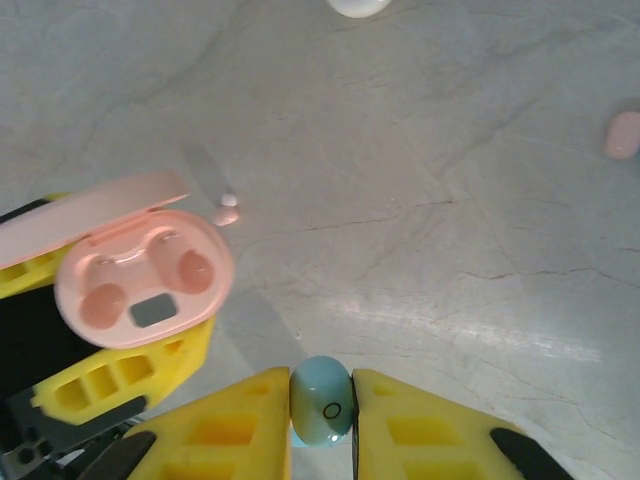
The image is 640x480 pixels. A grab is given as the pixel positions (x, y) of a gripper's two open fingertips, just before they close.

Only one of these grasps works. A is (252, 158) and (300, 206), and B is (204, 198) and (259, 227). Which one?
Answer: B

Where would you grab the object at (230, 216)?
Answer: [[214, 201], [249, 223]]

